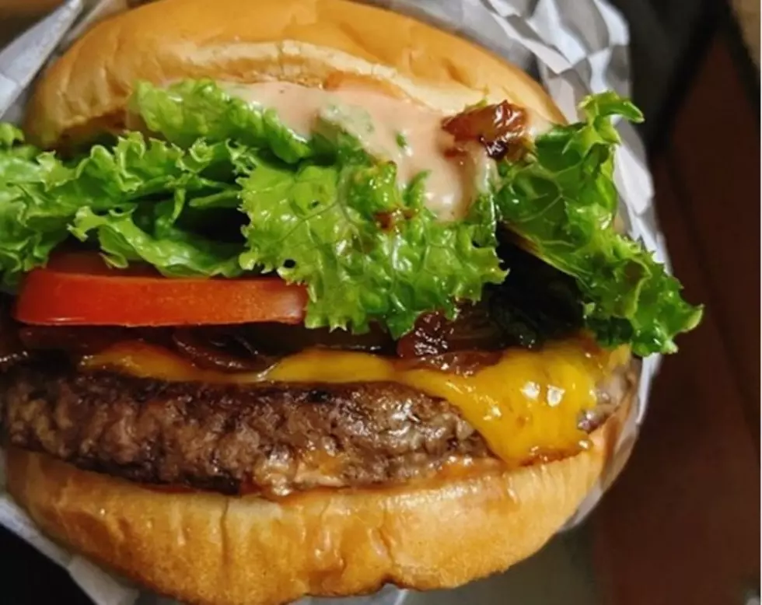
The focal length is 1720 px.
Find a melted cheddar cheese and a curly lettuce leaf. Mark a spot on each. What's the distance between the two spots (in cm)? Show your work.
Melted cheddar cheese: at (483, 397), depth ≈ 28.4 cm
Curly lettuce leaf: at (361, 245), depth ≈ 27.5 cm
Gap across the image ≈ 3.2 cm
Depth gap = 28.4 - 27.5 = 0.9 cm
Total distance = sqrt(gap across the image^2 + depth gap^2) = sqrt(3.2^2 + 0.9^2) = 3.3 cm
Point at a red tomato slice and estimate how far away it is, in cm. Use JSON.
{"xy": [150, 298], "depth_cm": 27.8}
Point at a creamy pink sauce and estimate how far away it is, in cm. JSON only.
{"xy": [380, 135], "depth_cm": 28.3}
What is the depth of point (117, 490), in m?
0.287
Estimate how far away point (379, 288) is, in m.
0.275
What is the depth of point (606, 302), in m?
0.289
